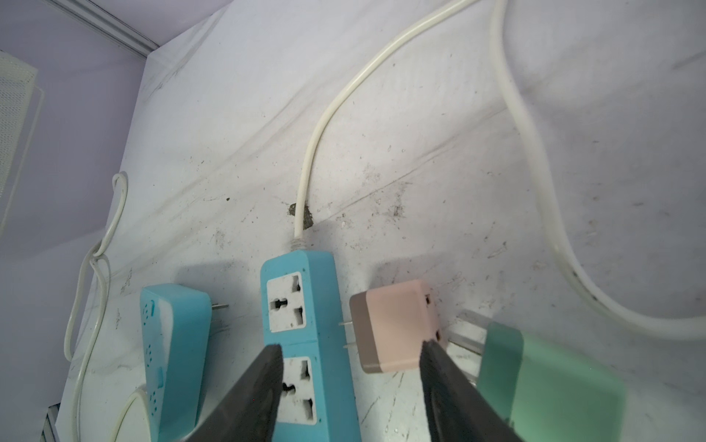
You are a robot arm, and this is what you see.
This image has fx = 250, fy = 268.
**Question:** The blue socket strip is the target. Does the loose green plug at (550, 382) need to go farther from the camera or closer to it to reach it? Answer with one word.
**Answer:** Farther.

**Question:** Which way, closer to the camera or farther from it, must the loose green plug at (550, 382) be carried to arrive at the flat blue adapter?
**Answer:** Farther.

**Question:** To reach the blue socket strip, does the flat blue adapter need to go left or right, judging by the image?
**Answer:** Right.

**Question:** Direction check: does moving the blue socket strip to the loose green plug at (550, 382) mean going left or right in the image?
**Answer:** Right.

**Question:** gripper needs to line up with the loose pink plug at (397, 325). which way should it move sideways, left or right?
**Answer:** Right.

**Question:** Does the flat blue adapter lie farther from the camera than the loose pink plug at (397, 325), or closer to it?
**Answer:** Farther.

